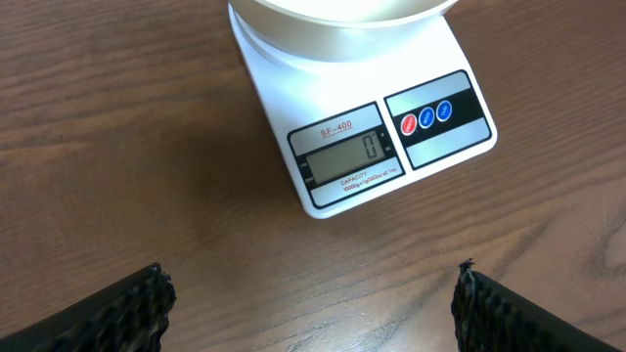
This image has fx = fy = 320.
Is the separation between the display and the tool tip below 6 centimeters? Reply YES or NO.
NO
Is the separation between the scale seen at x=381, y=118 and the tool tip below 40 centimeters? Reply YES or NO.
YES
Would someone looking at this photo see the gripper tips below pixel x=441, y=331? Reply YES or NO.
NO
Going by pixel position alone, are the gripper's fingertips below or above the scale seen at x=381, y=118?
below
